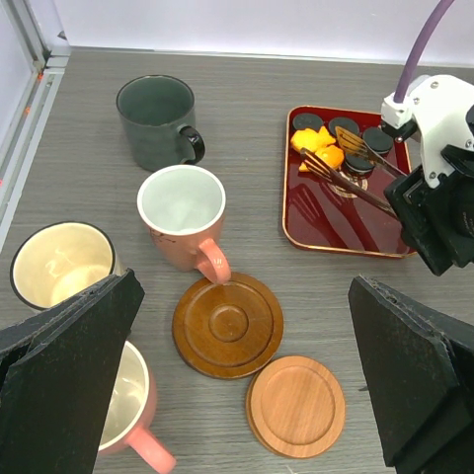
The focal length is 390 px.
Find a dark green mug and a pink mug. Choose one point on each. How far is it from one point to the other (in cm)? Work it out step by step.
Dark green mug: pixel (155, 104), depth ≈ 49.2 cm
Pink mug: pixel (182, 199), depth ≈ 40.9 cm
Difference in the image plane ≈ 14.0 cm
Depth difference = 49.2 − 40.9 = 8.3 cm
Total distance = √(difference in the image plane² + depth difference²) = √(14.0² + 8.3²) = 16.3 cm
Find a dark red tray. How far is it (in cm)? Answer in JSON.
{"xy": [324, 217], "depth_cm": 48.0}
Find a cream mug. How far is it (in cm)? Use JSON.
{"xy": [65, 257], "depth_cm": 37.8}
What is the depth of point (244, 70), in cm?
62.4
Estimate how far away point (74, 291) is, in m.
0.400
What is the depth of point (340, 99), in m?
0.603
